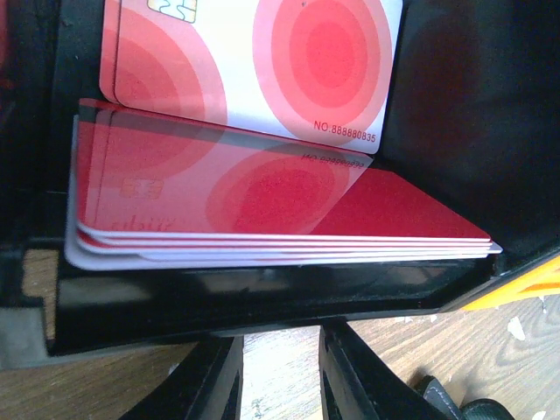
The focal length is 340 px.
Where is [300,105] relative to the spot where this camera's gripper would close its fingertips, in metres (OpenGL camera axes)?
(0.006, 0.066, -0.007)

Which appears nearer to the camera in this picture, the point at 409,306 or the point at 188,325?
the point at 188,325

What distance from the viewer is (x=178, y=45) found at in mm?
83

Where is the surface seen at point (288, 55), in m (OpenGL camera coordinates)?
(0.003, 0.045, -0.098)

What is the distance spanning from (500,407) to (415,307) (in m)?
0.114

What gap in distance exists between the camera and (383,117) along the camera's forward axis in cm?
11.8

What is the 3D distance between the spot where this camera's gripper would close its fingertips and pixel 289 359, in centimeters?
2.1

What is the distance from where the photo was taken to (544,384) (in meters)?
0.216

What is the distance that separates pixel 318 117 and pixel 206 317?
0.069 meters

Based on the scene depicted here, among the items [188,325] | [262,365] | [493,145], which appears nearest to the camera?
[188,325]

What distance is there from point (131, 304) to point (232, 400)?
48mm

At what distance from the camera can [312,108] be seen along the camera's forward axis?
10.4 centimetres

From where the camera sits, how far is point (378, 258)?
0.067 metres

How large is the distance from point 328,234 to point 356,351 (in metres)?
0.027

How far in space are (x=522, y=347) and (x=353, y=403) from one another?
0.626ft

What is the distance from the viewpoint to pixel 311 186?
0.251 ft

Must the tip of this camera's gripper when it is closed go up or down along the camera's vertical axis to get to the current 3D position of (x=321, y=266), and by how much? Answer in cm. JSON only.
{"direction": "up", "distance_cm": 2.4}

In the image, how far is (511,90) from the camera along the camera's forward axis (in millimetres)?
84

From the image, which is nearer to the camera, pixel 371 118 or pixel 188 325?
pixel 188 325

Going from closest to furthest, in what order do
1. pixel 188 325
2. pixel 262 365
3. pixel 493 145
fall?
pixel 188 325 → pixel 493 145 → pixel 262 365

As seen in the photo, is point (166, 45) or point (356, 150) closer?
point (166, 45)

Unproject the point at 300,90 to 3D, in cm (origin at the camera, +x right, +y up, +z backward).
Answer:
(0.6, 3.6, -10.1)

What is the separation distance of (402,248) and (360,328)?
70mm

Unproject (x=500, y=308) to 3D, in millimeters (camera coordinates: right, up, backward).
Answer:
(119, -51, -183)

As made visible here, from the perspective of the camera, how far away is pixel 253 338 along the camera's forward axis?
10.4 cm

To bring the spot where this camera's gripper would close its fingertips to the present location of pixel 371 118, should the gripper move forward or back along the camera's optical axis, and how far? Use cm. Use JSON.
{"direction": "forward", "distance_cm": 2.0}

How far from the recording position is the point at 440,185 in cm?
9.8
